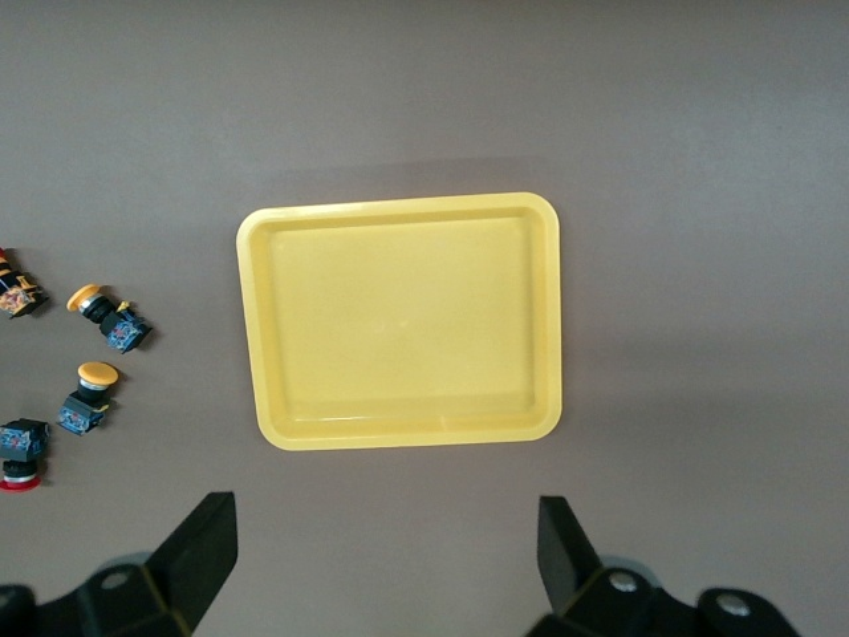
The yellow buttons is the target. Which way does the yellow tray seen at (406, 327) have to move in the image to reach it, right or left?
left
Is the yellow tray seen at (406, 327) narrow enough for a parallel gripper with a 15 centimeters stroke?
no
